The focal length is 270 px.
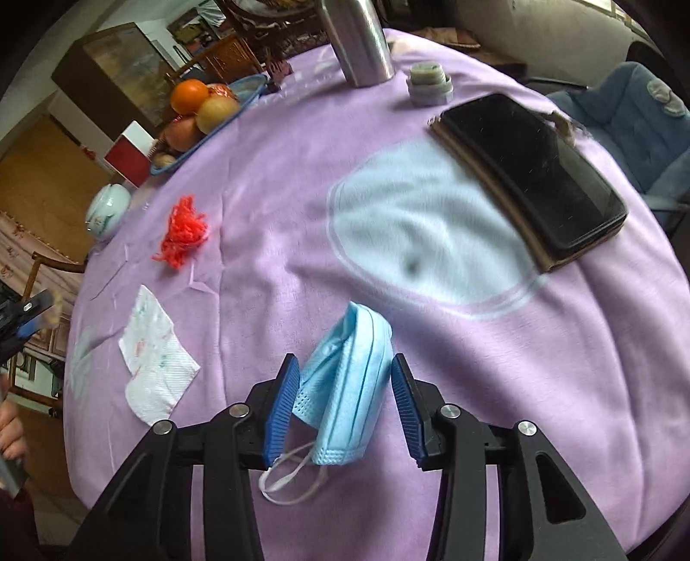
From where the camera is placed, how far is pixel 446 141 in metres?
0.18

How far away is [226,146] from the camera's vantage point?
12.83 inches

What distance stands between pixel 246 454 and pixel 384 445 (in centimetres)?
8.0

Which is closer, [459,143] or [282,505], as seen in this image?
[282,505]

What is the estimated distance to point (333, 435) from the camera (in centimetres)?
9.7

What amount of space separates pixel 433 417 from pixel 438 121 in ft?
0.75

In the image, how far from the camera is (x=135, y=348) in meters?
0.22

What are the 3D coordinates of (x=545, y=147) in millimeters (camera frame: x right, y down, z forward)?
(143, -106, 129)

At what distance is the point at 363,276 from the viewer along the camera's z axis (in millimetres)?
160

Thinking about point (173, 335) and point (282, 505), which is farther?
point (173, 335)

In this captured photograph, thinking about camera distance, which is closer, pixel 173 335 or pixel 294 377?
pixel 294 377

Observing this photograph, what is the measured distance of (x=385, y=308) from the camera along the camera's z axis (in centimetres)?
14.7

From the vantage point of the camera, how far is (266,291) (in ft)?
0.59

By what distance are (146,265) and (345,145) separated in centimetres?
28.4

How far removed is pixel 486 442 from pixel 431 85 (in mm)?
287

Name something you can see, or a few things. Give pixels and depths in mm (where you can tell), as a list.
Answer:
- black phone (535, 172): 129 mm
- blue face mask (349, 388): 104 mm
- crumpled white napkin (155, 367): 173 mm
- steel bottle (357, 43)
- red shredded tuft (183, 230): 217 mm
- lilac tablecloth (474, 388): 114 mm

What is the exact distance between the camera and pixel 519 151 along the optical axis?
138 mm

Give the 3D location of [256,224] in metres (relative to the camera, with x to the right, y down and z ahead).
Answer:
(-0.077, -0.060, 0.215)
